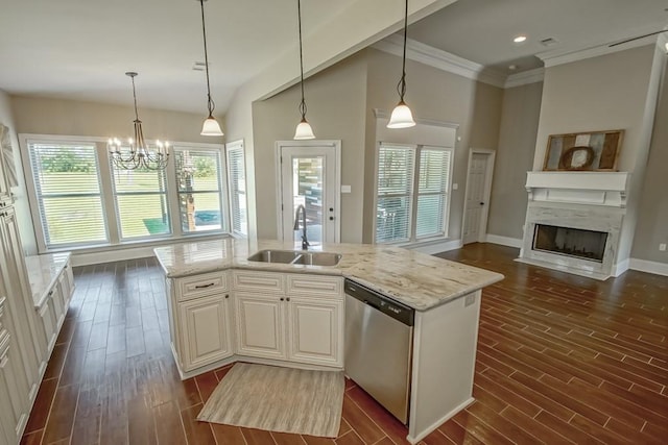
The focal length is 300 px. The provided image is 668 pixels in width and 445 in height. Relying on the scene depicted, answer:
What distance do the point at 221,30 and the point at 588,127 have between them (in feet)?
17.7

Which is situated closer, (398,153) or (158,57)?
(158,57)

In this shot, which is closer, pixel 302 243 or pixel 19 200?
pixel 302 243

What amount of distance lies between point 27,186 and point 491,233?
850cm

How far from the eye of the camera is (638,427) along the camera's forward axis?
1.90 meters

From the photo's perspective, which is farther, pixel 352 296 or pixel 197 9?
pixel 197 9

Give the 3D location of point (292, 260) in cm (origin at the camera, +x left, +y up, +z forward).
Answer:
(38, -35, 275)

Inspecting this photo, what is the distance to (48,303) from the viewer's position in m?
2.69

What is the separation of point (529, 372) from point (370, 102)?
3.67 metres

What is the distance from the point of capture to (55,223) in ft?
16.0

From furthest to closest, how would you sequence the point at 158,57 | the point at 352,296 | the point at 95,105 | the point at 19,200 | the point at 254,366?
the point at 95,105, the point at 19,200, the point at 158,57, the point at 254,366, the point at 352,296

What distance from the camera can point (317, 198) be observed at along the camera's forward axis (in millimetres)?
4688

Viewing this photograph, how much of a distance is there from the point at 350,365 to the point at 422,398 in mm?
618

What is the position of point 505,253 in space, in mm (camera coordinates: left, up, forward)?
(-3355, -612, 5824)

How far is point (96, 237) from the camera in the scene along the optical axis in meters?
5.23

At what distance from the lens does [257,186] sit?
15.7 feet

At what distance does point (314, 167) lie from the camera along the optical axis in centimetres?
463

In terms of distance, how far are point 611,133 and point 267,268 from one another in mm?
5366

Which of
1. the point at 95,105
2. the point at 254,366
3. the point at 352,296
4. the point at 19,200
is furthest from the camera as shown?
the point at 95,105

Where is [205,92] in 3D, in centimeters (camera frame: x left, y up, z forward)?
(212, 215, 491)

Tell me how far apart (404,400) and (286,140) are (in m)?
3.85

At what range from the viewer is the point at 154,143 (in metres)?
5.42

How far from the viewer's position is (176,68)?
3842 mm
